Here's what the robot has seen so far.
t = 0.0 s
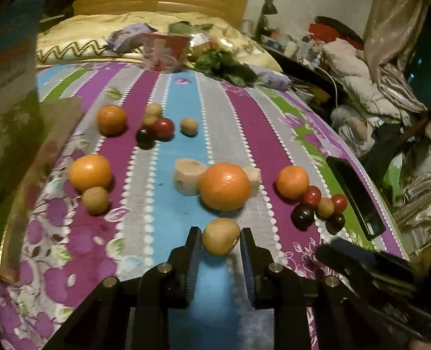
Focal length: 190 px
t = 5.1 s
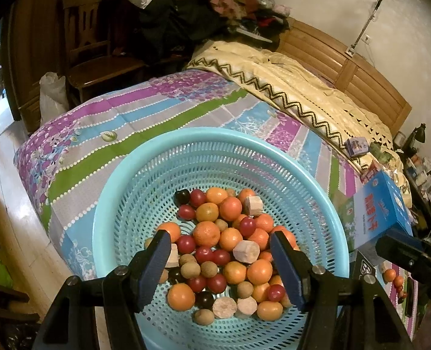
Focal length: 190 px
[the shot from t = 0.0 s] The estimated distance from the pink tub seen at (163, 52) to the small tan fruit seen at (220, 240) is 0.421m.
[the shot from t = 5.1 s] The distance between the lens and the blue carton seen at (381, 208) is 0.231m.
